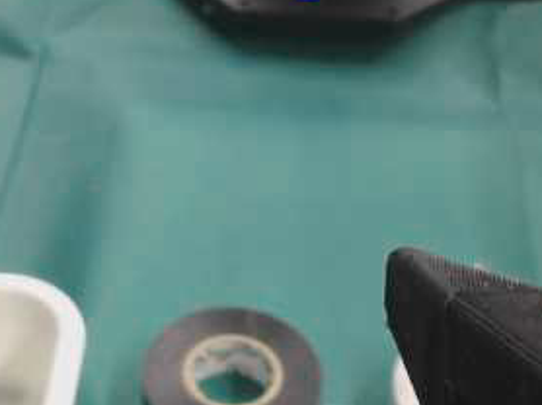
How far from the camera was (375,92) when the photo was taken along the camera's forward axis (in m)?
0.63

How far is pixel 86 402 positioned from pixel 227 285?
85 millimetres

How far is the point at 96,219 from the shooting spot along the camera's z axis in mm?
546

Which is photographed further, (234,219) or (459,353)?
(234,219)

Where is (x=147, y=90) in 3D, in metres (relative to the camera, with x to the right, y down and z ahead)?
(-0.061, -0.056, 0.616)

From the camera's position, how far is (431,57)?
25.77 inches

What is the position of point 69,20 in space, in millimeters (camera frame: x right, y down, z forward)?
(-108, -98, 661)

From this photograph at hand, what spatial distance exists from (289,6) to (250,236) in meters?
0.16

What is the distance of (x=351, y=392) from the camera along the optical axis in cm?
48.1

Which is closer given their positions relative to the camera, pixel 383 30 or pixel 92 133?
pixel 92 133

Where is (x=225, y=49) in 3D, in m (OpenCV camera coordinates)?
(-0.024, -0.080, 0.648)

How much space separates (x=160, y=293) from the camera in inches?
20.23

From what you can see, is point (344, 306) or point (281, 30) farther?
point (281, 30)

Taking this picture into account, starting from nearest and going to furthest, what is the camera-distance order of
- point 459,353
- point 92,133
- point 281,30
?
point 459,353 → point 92,133 → point 281,30

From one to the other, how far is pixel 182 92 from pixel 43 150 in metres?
0.08

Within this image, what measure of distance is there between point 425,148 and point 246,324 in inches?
6.38

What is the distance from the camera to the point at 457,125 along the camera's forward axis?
612mm

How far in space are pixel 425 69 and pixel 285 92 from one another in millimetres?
77

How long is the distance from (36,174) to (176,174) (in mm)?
65

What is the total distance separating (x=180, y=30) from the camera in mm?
659

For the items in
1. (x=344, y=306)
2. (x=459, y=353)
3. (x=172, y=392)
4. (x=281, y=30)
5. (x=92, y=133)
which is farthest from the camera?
(x=281, y=30)

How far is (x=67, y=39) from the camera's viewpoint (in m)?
0.65

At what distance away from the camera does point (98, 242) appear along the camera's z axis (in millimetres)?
535
